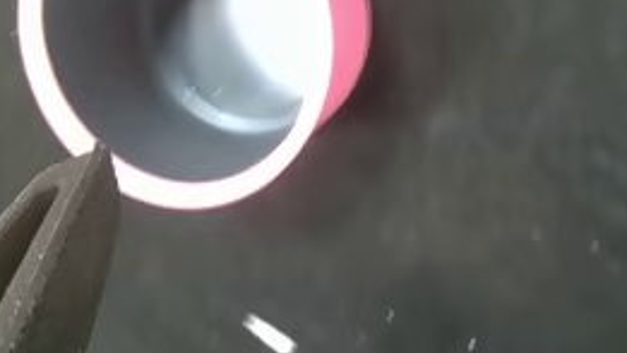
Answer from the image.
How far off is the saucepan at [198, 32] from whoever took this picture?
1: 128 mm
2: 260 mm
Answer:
2
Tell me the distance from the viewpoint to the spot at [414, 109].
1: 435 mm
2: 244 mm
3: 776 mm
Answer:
2
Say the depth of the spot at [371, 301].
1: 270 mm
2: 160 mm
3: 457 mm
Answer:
1
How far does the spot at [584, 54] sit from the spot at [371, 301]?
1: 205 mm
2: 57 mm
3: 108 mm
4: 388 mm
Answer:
3
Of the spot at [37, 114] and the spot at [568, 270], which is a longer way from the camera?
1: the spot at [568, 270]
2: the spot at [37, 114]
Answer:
2
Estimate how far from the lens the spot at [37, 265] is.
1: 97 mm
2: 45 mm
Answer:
1
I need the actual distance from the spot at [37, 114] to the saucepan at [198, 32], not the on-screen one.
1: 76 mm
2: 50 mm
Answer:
1
